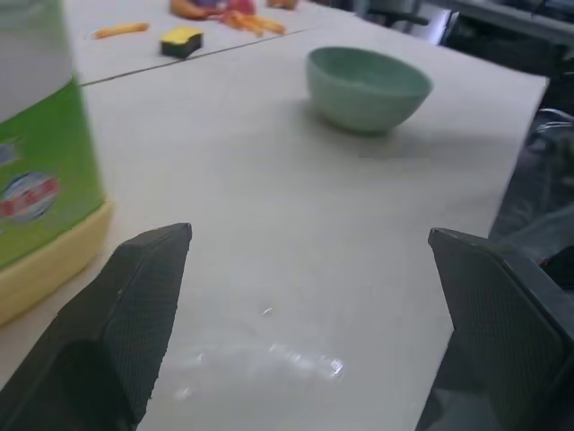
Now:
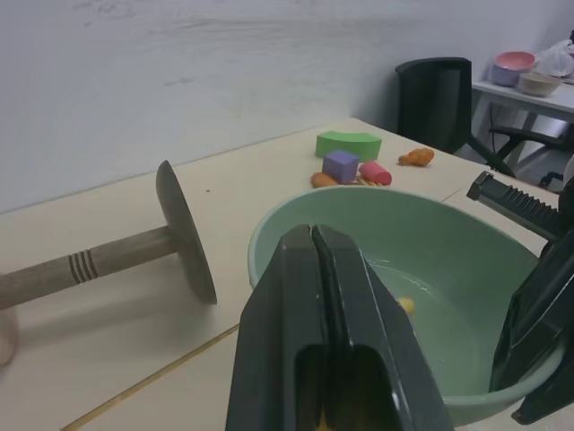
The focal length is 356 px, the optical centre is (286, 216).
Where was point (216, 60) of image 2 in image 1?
out of view
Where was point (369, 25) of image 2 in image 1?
out of view
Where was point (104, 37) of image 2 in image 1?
out of view
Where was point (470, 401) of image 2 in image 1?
on the gripper
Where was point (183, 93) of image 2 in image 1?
out of view
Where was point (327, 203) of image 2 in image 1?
out of view
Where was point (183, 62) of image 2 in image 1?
out of view
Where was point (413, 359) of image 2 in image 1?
on the gripper
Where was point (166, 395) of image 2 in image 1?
out of view
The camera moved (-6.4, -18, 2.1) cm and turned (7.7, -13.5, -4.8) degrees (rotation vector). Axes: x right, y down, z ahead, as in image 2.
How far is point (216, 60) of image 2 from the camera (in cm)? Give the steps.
Match in image 1: out of view, so can't triangulate
Depth by eye ≈ 57.1 cm
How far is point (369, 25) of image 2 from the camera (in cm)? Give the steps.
Match in image 1: out of view, so can't triangulate
Depth by eye ≈ 76.1 cm
